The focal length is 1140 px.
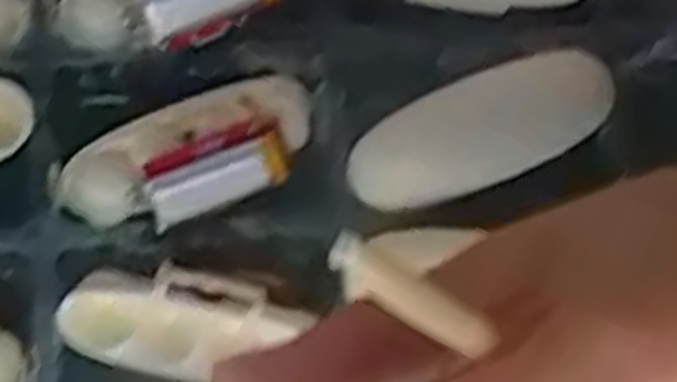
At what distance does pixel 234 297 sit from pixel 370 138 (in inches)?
2.02

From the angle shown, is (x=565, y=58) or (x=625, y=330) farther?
(x=565, y=58)

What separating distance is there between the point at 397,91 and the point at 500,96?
0.027 m

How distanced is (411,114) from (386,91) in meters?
0.011

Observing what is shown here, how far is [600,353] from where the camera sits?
0.142 m

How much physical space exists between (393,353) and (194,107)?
0.131 metres

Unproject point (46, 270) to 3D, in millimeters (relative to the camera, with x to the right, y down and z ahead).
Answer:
(-68, 18, 269)

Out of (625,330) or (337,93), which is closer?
(625,330)

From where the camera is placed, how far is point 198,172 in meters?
0.276

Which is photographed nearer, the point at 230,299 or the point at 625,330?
the point at 625,330

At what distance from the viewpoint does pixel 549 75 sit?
0.285 metres

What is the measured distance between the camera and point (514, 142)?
28.3cm

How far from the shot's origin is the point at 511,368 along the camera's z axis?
143 millimetres

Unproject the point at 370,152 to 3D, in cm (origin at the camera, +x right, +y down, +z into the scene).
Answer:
(0.8, -0.9, 28.3)

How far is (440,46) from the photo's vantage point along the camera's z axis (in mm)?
295

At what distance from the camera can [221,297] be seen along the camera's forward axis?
281 millimetres

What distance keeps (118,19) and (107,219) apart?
0.051m

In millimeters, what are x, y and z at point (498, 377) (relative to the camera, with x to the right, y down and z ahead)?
(20, 23, 142)

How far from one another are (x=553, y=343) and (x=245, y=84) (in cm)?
16.4

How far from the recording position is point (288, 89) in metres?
0.298

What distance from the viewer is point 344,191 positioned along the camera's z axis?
11.13 inches
